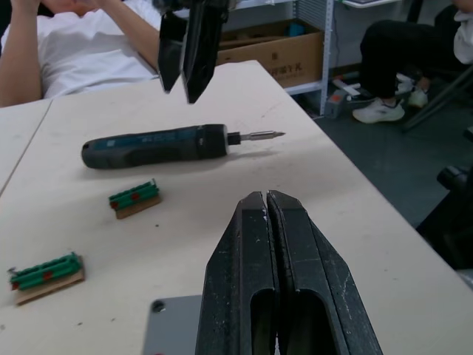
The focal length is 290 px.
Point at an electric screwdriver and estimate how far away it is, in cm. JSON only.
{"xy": [205, 140], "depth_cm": 33.1}
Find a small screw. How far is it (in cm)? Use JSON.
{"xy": [158, 306], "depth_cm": 15.8}
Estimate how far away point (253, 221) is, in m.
0.07
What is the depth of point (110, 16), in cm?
80.6
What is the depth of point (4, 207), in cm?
32.1
